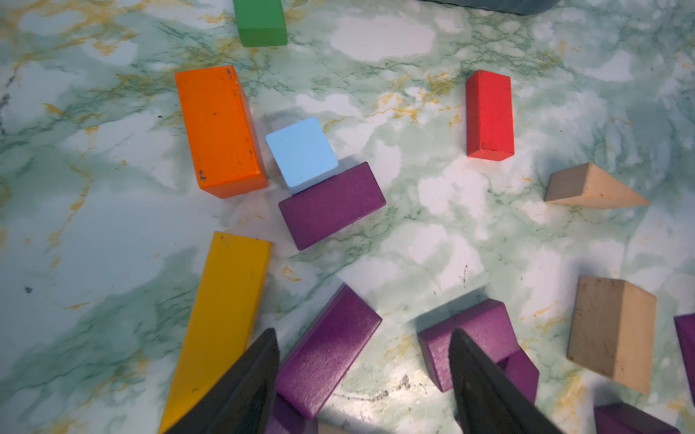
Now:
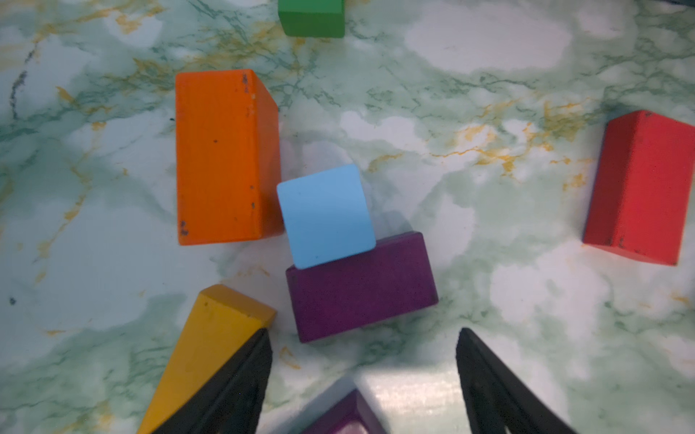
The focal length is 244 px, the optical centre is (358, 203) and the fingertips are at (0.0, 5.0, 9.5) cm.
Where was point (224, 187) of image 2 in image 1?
[227, 144]
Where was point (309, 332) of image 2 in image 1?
[304, 241]
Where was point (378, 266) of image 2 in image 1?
[342, 187]
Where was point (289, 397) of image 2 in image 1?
[296, 303]
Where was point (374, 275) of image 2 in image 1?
[341, 193]
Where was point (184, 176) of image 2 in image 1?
[194, 140]
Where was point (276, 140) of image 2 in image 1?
[251, 119]
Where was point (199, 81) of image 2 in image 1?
[194, 76]
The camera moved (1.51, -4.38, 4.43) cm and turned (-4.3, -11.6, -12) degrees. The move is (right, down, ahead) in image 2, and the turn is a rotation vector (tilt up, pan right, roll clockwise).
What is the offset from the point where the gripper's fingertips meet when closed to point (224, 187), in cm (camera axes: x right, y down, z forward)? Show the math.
Same point in image 1: (227, 144)
Lens distortion: small
Without the rotation = (227, 144) rotated by (4.3, 11.6, 12) degrees = (298, 110)
Shift in y = 110 − 187 = -77 px
Pixels from centre = 110 − 203 = -93 px
Depth = (focal length × move down − pixels from centre × move ahead) ÷ shift = (244 × (-4.38) − (-93) × 4.43) ÷ (-77) = (-1068.72 − (-411.99)) ÷ (-77) = -656.73 ÷ (-77) = 8.5 cm
Right of the camera = (x − centre x) × depth ÷ focal length = (224 − 358) × 8.5 ÷ 244 = -4.7 cm
Down from the camera = (y − centre y) × depth ÷ focal length = (187 − 203) × 8.5 ÷ 244 = -0.6 cm
Offset = (right, down, depth) − fingertips = (-4.7, -0.6, 8.5) − (0.0, 5.0, 9.5) = (-4.7, -5.6, -1.0) cm
Between the fingers? no
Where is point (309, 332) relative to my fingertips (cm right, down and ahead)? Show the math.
Same point in image 1: (304, 241)
Lens distortion: small
Without the rotation = (304, 241) rotated by (4.3, 11.6, 12) degrees = (350, 215)
Shift in y = 215 − 332 = -117 px
Pixels from centre = 215 − 203 = 12 px
Depth = (focal length × move down − pixels from centre × move ahead) ÷ shift = (244 × (-4.38) − 12 × 4.43) ÷ (-117) = (-1068.72 − 53.16) ÷ (-117) = -1121.88 ÷ (-117) = 9.6 cm
Right of the camera ≈ -1.9 cm
Down from the camera ≈ 4.8 cm
Offset = (right, down, depth) − fingertips = (-1.9, 4.8, 9.6) − (0.0, 5.0, 9.5) = (-1.9, -0.2, 0.1) cm
Between the fingers? yes
